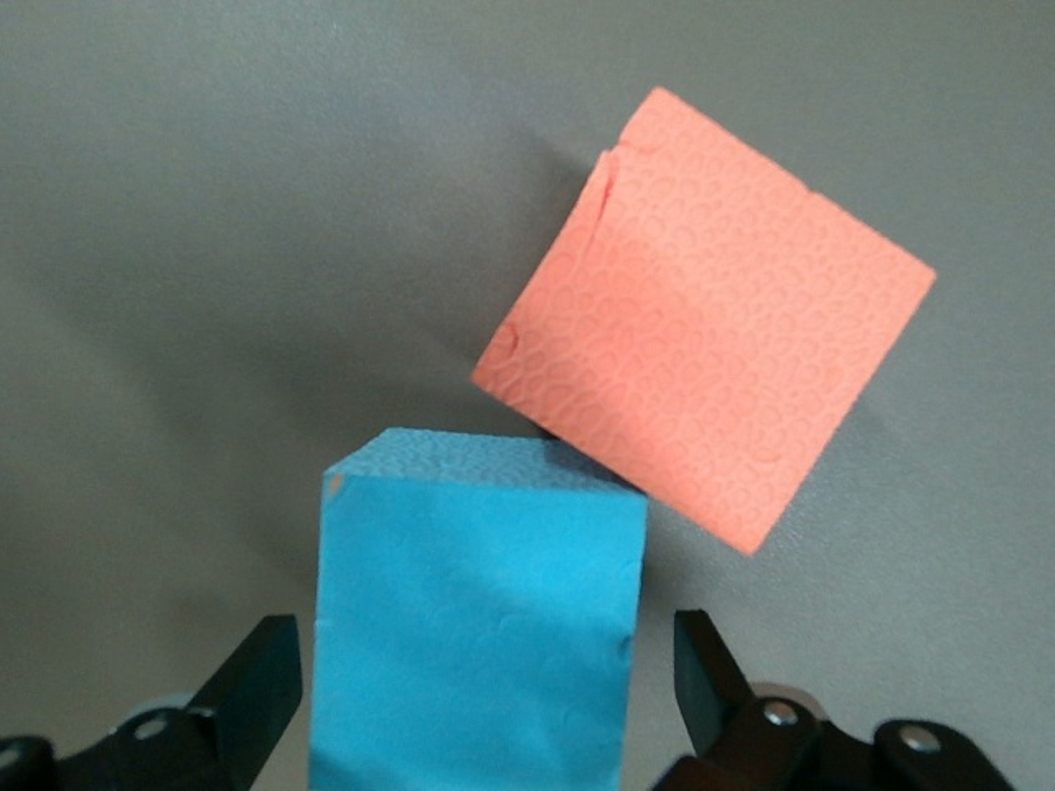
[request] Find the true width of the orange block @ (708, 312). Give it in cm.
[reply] About 5.9 centimeters, judging by the image.
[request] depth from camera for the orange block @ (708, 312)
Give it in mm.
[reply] That's 109 millimeters.
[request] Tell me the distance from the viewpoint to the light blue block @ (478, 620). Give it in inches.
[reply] Maybe 4.5 inches.
